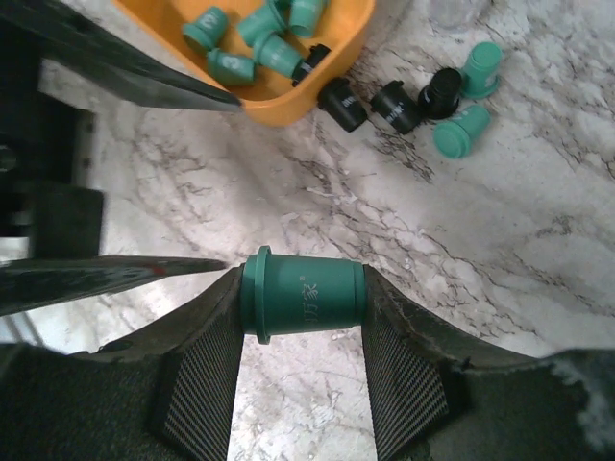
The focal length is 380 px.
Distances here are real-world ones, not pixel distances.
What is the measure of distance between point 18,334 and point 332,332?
31.1cm

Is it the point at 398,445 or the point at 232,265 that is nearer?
the point at 398,445

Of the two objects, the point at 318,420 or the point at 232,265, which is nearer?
the point at 318,420

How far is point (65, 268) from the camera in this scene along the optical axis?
0.17 meters

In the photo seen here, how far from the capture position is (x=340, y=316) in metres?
0.13

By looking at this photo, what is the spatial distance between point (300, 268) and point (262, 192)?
234mm

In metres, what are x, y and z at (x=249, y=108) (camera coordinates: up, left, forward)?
(0.100, 0.049, 0.303)

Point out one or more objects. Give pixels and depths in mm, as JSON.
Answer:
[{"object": "teal capsule", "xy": [303, 293], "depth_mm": 129}, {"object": "basket", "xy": [264, 91], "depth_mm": 374}]

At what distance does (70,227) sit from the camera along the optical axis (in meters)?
0.20

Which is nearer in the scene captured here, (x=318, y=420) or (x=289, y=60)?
(x=318, y=420)

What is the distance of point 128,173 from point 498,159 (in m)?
0.35

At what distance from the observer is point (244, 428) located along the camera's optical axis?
32.2 centimetres

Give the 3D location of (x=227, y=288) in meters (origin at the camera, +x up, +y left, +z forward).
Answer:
(-0.017, 0.026, 0.118)

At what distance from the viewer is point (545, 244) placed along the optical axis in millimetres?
313

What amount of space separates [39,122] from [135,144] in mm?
223

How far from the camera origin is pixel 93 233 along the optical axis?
0.21 metres

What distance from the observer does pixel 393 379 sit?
0.08 meters

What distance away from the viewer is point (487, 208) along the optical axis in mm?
326
